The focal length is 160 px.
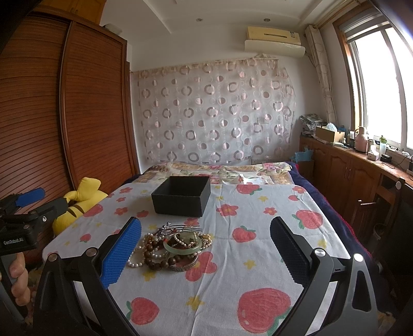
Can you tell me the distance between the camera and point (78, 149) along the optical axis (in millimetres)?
757

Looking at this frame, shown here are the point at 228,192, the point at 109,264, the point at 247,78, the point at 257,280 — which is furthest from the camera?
the point at 247,78

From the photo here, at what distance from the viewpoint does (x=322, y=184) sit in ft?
4.777

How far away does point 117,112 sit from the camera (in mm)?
1139

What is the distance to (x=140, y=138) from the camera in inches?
90.09

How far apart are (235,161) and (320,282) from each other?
225.1 cm

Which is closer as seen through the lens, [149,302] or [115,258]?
[115,258]

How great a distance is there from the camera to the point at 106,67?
0.882 m

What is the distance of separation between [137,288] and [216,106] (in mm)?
2149

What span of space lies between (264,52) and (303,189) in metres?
2.176

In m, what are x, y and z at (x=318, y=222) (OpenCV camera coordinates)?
(0.264, 0.113, 0.290)

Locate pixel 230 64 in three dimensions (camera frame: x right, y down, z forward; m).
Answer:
(0.331, -1.493, 1.783)

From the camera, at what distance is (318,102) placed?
1756 mm

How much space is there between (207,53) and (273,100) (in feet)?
3.681

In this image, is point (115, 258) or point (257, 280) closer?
point (115, 258)

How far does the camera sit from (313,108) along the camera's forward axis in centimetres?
181.0

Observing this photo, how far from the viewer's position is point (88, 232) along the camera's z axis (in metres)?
0.307

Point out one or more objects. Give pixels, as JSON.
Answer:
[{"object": "pale green jade bangle", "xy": [182, 245]}, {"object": "wooden cabinet", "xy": [343, 165]}]
